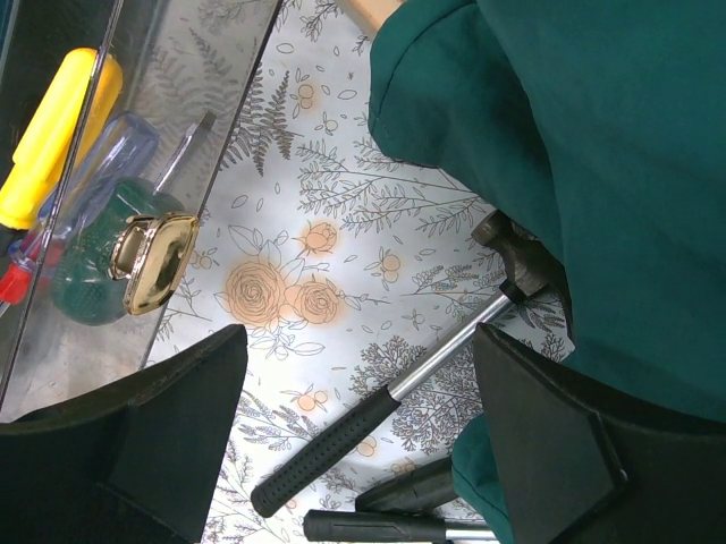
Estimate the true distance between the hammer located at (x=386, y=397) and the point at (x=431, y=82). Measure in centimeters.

16.8 cm

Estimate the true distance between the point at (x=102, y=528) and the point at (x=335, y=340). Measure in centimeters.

20.5 cm

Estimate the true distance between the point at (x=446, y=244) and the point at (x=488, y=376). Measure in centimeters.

12.9 cm

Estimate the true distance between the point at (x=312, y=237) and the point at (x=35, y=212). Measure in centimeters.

13.5 cm

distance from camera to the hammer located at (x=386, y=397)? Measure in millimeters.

258 mm

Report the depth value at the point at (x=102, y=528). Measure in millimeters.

72 mm

